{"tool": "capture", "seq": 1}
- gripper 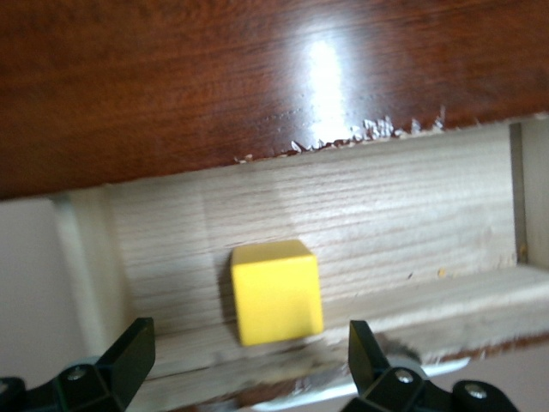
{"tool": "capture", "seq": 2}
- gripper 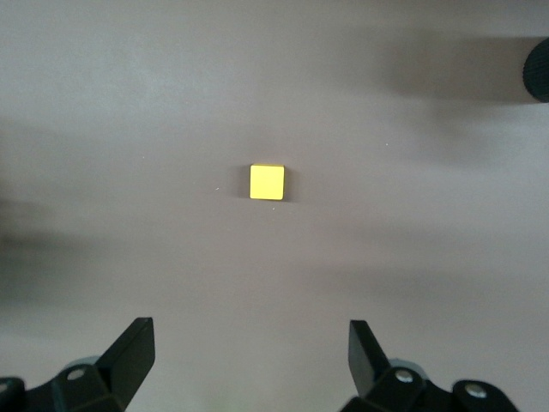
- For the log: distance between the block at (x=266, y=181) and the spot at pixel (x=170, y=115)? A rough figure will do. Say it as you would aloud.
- Eight inches.
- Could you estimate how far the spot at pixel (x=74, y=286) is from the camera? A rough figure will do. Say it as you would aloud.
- Twenty-four inches.
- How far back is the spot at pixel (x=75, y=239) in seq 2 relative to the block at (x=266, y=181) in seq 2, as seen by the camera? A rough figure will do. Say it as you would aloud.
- Three inches.
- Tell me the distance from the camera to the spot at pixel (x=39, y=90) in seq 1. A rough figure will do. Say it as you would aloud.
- Five inches.
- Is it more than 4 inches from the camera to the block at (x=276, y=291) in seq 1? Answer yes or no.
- Yes.
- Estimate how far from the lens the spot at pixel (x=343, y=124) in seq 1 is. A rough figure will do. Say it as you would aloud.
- Six inches.
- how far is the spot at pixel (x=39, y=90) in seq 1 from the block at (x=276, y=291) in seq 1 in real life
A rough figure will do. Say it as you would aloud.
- Six inches.
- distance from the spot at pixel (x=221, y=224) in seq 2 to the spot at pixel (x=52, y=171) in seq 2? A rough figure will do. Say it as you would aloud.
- Twelve inches.
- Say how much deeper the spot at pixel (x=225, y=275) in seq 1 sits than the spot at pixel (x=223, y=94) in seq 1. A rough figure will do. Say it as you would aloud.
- Four inches.
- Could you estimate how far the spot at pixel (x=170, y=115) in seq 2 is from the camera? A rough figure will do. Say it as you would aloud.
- Twenty-one inches.
